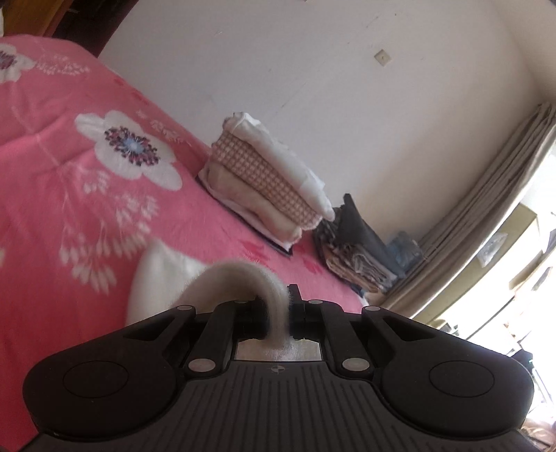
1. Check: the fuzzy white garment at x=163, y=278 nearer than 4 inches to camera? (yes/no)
no
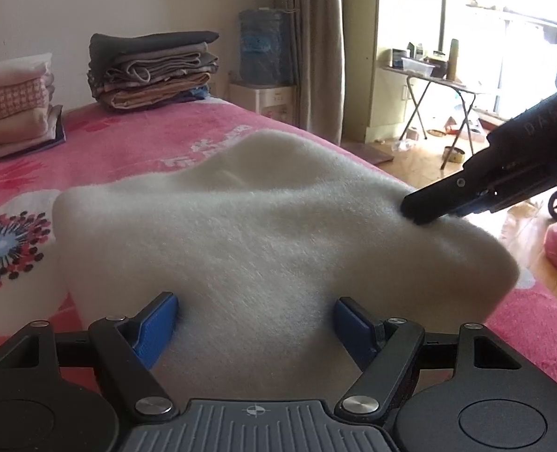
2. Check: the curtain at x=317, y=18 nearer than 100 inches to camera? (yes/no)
yes
